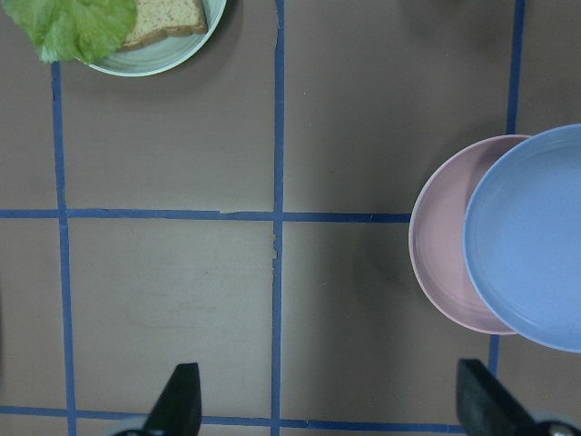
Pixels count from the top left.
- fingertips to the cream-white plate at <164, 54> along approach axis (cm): 30
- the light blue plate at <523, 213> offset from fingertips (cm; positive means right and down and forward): 22, -3, 28
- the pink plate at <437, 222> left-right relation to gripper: right
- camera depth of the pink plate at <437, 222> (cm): 45
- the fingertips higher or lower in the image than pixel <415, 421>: higher
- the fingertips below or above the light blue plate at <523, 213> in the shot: below
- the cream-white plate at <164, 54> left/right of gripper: left
